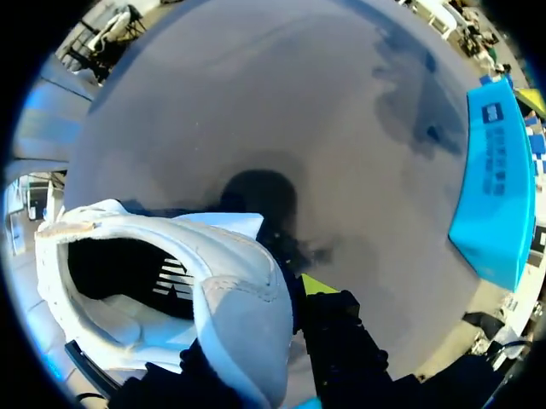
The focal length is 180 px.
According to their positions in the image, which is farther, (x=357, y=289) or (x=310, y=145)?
(x=357, y=289)

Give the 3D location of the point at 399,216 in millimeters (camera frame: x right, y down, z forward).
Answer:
(133, 8, 178)

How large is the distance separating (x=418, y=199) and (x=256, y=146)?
19.9 cm

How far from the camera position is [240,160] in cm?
16.0

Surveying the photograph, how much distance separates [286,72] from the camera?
15.3cm

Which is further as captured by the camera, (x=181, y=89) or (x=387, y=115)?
(x=387, y=115)

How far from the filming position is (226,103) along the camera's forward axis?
0.501 ft

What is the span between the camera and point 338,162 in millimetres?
167

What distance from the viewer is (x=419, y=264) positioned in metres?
0.189

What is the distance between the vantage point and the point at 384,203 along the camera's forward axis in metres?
0.175

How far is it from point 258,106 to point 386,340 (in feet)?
1.237

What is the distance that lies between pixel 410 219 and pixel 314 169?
0.444 ft

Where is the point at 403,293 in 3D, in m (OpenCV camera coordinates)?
(0.167, 0.118, 0.192)

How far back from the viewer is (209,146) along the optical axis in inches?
6.15

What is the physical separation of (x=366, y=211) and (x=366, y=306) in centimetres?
12.3

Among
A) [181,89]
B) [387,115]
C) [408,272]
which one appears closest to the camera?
[181,89]

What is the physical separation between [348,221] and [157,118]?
24.2cm

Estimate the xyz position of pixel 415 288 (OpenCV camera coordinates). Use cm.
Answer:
(19.0, 11.5, 19.3)

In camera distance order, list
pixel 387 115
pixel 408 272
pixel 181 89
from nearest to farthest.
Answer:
1. pixel 181 89
2. pixel 387 115
3. pixel 408 272

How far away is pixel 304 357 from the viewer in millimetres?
192

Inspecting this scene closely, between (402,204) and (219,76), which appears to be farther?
(402,204)

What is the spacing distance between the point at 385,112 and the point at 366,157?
0.069 metres

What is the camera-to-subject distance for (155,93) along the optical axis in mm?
142
